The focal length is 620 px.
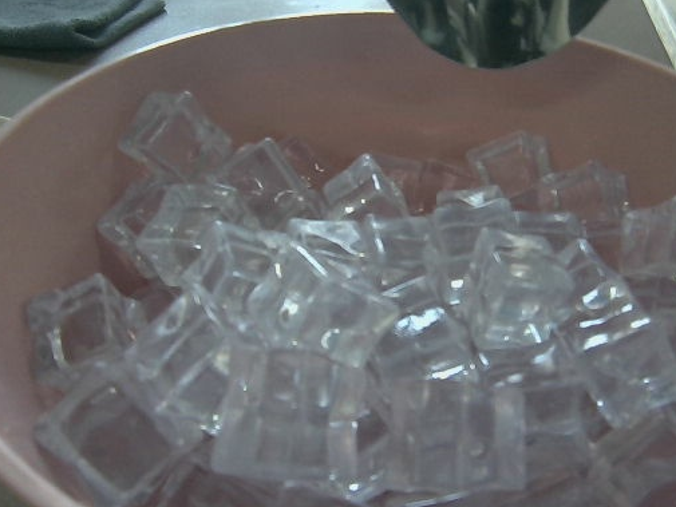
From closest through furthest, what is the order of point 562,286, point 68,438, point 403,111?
point 68,438 → point 562,286 → point 403,111

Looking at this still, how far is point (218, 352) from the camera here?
13.8 centimetres

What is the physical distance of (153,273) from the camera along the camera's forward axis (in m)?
0.179

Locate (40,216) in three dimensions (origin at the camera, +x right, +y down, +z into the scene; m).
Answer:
(-0.077, -0.010, 0.166)

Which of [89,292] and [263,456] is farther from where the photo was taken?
[89,292]

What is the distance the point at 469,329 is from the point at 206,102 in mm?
125

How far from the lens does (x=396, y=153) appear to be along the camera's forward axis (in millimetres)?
233

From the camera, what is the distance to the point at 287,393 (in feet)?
0.418

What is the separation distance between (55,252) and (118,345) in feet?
0.124

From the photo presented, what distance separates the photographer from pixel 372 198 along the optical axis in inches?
8.27

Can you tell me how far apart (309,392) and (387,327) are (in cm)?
2.2

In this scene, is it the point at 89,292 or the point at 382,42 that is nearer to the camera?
the point at 89,292

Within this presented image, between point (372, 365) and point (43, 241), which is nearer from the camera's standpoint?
point (372, 365)

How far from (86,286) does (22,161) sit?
0.038 m

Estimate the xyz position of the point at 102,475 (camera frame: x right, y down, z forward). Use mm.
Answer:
(-42, 40, 115)

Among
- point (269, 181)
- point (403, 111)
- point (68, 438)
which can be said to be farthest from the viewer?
point (403, 111)

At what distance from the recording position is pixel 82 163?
0.596ft

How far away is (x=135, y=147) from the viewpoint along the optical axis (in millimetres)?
196

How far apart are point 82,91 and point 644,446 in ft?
0.553

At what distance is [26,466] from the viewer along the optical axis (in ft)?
0.287

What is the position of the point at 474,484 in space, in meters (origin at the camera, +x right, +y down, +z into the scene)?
(0.025, 0.043, 0.113)

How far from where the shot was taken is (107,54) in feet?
1.429

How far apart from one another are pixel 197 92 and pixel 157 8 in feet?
1.060
